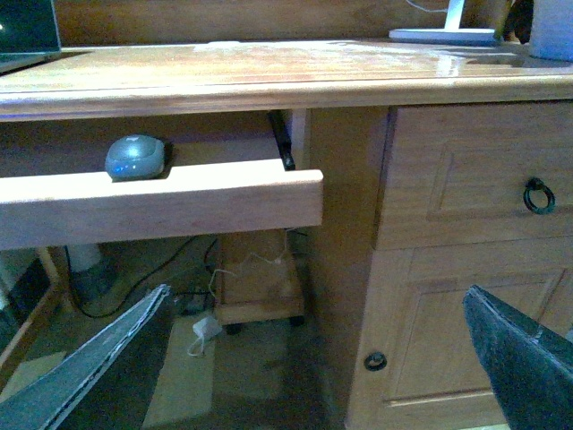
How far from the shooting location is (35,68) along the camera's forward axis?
46.6cm

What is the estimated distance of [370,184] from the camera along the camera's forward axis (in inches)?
18.80

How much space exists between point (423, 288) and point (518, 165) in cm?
21.3

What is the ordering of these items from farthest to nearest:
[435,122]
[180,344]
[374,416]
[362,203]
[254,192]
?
[180,344] > [374,416] > [362,203] > [435,122] > [254,192]

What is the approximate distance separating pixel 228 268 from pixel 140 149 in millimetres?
768

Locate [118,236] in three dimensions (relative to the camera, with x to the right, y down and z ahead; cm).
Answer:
(-14.0, 1.5, 29.6)

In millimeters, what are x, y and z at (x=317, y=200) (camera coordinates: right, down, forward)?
(27, -17, 314)

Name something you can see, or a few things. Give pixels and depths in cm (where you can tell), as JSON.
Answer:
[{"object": "dark ring handle", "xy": [537, 196]}, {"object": "drawer", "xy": [466, 171], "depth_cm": 42.7}]

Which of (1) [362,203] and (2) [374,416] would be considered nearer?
(1) [362,203]

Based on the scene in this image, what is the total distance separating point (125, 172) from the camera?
1.040 ft

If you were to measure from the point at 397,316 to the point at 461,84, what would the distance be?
1.155ft

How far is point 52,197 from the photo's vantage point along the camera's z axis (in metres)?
0.280

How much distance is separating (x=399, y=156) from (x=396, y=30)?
0.528 m

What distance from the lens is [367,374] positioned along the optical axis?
0.631m

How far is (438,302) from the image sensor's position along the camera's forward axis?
0.552 m

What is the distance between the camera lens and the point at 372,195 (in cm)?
47.4

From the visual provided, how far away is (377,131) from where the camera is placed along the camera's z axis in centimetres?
43.5

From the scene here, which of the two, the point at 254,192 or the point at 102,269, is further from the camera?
the point at 102,269
